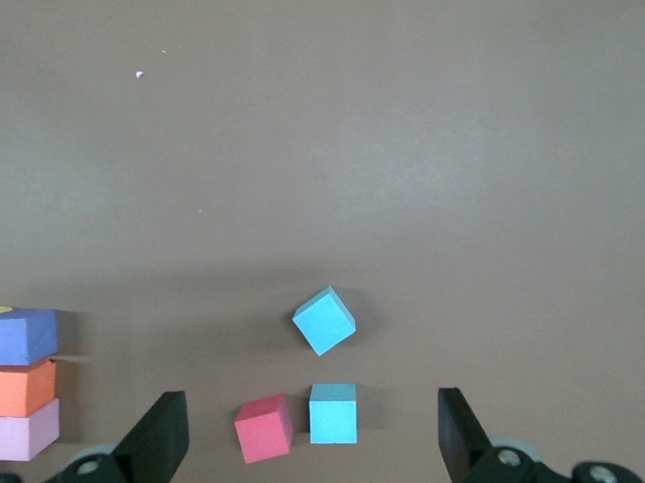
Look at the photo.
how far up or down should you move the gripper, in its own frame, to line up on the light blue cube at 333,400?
0.199 meters down
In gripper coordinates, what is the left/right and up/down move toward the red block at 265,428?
0.087 meters left and 0.233 meters down
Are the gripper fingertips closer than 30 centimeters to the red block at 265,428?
no
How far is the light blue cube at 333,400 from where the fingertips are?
0.430 meters
